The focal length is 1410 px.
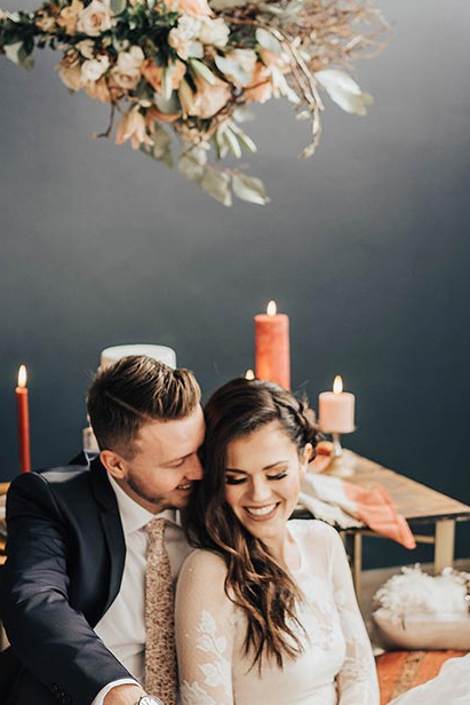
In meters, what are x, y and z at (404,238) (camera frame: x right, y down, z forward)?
(0.45, -0.31, 3.80)

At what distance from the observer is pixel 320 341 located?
374 centimetres

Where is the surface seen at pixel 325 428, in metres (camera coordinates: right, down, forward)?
(0.20, 0.17, 3.06)

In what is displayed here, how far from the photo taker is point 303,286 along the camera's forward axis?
12.2 ft

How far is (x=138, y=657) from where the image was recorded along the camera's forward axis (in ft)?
7.35

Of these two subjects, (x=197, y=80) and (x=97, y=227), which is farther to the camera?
(x=97, y=227)

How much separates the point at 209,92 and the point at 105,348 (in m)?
0.98

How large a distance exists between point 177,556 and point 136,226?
1.45 meters

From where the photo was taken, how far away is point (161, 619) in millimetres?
2222

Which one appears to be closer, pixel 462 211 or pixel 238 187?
pixel 238 187

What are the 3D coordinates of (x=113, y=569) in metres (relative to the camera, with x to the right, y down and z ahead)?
(-0.19, 0.34, 2.22)

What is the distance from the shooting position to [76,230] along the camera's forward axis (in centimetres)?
347

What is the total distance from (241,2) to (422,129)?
107 cm

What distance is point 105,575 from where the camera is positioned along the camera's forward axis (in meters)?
2.23

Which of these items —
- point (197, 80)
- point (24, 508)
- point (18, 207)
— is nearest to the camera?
point (24, 508)

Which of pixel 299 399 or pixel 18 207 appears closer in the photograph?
pixel 299 399

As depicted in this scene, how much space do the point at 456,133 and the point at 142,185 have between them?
0.90m

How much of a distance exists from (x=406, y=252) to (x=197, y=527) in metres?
1.77

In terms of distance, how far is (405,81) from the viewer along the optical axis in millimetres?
3730

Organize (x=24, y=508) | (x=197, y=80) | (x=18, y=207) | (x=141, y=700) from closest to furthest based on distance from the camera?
(x=141, y=700)
(x=24, y=508)
(x=197, y=80)
(x=18, y=207)

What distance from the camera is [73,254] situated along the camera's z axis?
3479 mm

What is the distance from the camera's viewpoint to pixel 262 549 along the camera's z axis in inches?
85.3

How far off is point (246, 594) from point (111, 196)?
159cm
